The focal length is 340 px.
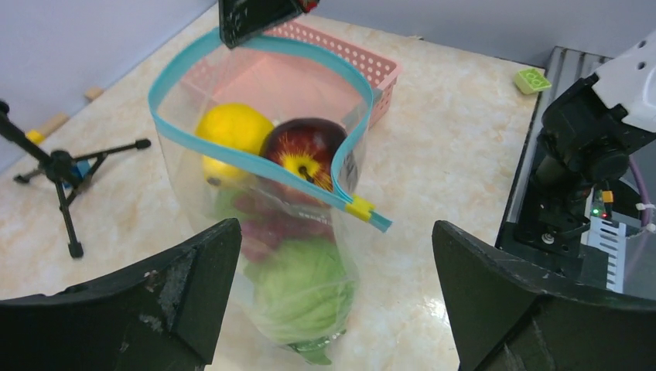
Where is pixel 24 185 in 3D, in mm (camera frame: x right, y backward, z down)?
(-473, -506, 0)

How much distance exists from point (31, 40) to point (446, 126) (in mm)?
670

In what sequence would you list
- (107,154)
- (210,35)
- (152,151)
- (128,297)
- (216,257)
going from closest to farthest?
(128,297) < (216,257) < (210,35) < (107,154) < (152,151)

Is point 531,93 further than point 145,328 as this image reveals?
Yes

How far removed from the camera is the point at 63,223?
18.23 inches

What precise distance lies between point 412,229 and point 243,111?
0.264m

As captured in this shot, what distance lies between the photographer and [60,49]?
0.564m

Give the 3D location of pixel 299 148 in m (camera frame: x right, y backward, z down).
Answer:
(-0.021, -0.214, -0.024)

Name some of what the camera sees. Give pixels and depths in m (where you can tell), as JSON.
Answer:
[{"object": "dark red apple", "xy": [304, 148], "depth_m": 0.214}, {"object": "yellow slider", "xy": [359, 207], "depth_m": 0.173}, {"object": "yellow fruit", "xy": [230, 132], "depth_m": 0.250}, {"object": "pale green cabbage", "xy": [305, 290]}]

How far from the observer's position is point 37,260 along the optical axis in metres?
0.434

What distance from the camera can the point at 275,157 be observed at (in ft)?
0.701

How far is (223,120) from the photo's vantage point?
0.831 ft

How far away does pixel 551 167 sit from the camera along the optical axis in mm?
401

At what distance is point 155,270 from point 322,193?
0.101m

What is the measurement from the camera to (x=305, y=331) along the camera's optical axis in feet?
0.898

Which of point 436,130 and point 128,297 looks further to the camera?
point 436,130

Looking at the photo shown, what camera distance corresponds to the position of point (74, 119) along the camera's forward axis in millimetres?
582

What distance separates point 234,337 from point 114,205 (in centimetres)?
26.9
